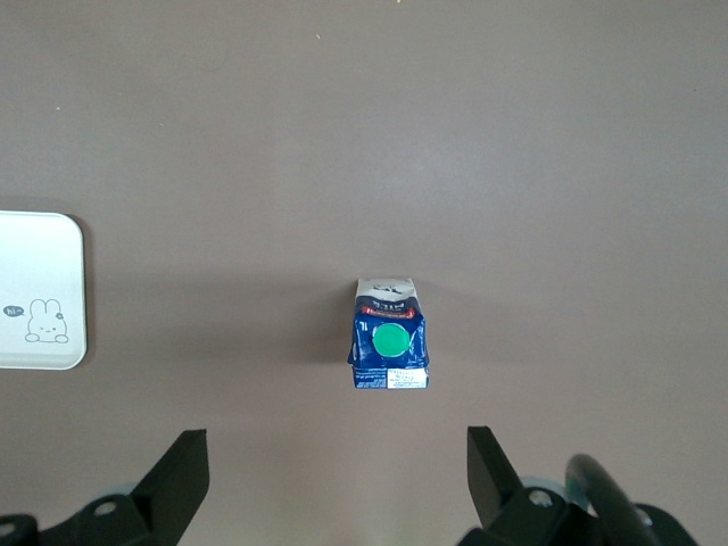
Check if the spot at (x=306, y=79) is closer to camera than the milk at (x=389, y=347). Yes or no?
no
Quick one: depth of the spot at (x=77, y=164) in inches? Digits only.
23.3
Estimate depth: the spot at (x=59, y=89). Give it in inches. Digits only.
22.8
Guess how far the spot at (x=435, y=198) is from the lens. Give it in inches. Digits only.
23.8
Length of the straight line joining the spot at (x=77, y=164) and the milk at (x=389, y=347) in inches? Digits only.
19.6
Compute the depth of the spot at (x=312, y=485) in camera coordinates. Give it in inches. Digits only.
25.8
